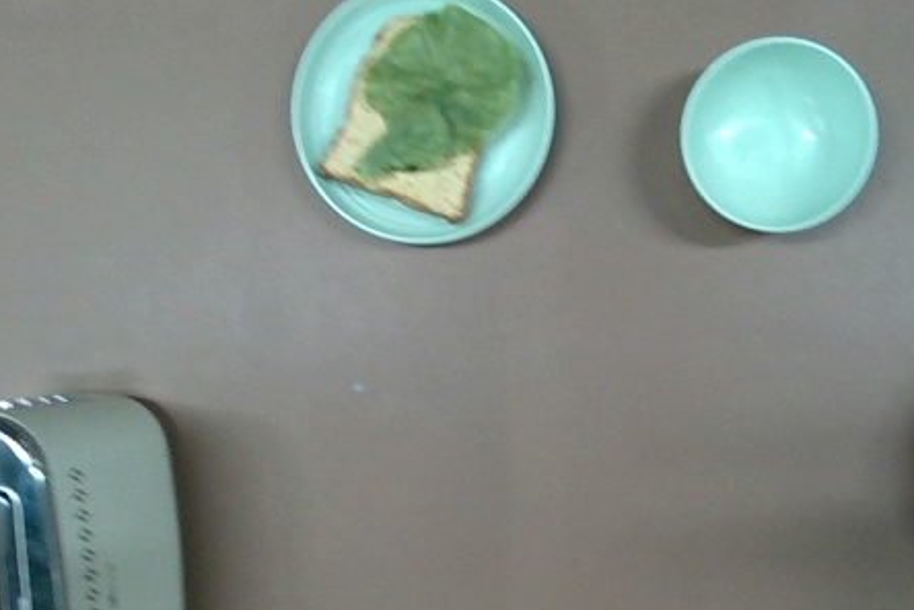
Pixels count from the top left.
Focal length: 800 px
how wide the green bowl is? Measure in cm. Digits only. 13.6
